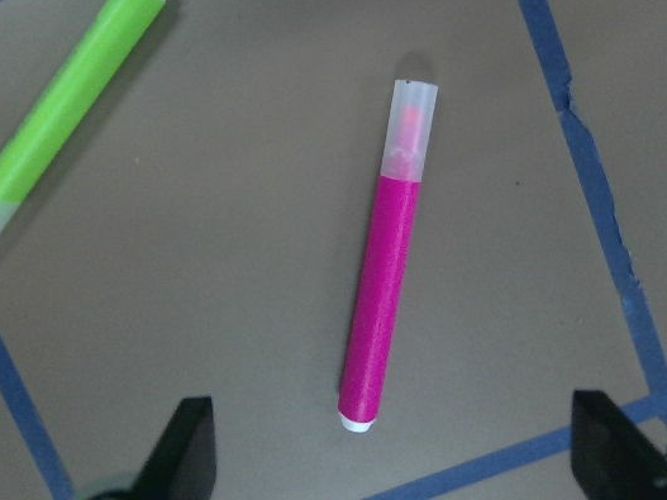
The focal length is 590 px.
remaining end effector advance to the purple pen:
6 centimeters.
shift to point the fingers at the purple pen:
Right: 0 centimeters; up: 5 centimeters.
